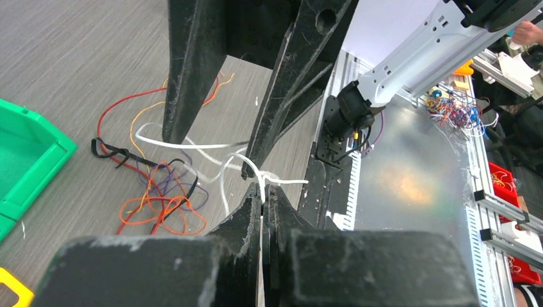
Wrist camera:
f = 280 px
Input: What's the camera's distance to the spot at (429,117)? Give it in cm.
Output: 85.4 cm
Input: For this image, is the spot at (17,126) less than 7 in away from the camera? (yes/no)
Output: no
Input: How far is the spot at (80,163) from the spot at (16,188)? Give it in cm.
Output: 9.1 cm
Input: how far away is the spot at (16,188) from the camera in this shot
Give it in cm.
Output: 34.4 cm
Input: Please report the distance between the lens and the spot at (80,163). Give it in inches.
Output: 16.8 in
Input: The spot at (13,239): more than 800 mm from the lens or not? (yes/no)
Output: no
